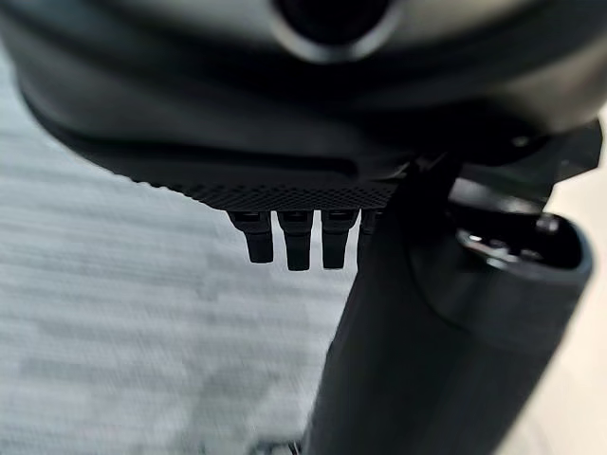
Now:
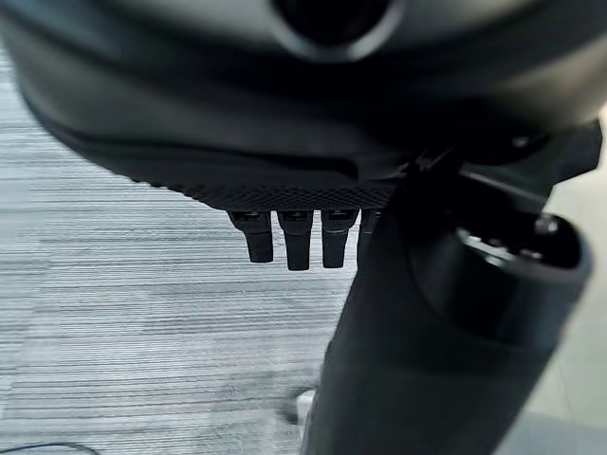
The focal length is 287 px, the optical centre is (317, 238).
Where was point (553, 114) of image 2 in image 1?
on the gripper
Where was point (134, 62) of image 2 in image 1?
on the gripper
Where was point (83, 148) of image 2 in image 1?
on the gripper
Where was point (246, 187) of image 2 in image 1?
on the gripper
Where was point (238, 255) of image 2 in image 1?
[142, 311]
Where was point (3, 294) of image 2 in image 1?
out of view
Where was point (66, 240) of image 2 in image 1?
out of view
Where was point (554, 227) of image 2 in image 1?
on the gripper
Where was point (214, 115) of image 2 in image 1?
on the gripper
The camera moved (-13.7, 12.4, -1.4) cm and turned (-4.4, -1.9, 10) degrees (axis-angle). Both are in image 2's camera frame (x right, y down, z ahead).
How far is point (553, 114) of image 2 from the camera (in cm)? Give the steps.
In image 1: it moves with the camera, so can't triangulate
Depth ~ 5.1 cm
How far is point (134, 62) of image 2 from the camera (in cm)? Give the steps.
In image 1: it moves with the camera, so can't triangulate
Depth ~ 4.3 cm
